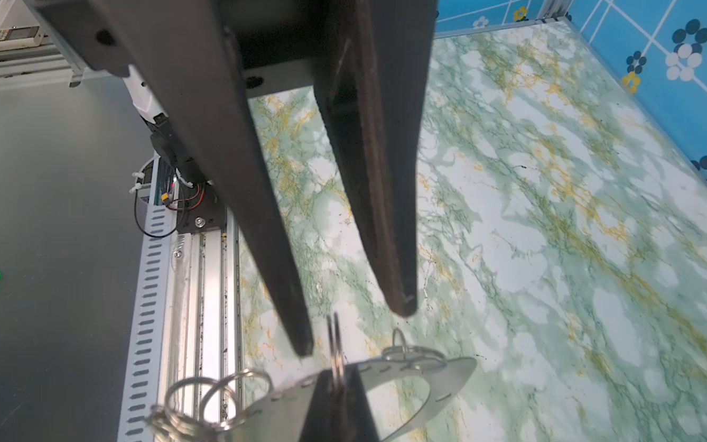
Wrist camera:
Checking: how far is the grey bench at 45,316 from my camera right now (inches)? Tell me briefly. Depth: 17.6 inches.
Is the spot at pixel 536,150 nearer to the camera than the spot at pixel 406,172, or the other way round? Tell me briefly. It's the spot at pixel 406,172.
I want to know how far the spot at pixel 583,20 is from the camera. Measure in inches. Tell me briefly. Close to 29.6 inches.
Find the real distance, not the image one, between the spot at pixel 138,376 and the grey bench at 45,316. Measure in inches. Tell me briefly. Close to 6.1 inches.
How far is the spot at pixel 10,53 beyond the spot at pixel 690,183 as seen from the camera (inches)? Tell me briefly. Approximately 3.7 inches.
